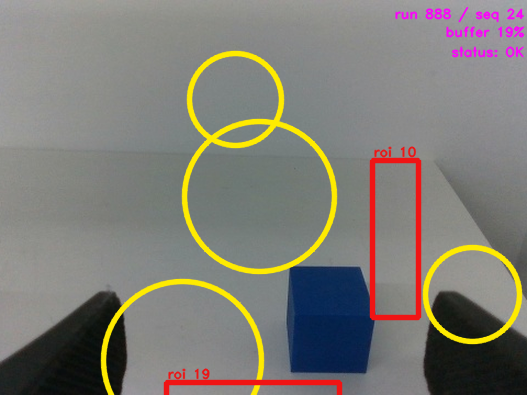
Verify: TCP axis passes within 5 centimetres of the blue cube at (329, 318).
no
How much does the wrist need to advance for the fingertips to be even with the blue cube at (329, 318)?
16.0 centimetres
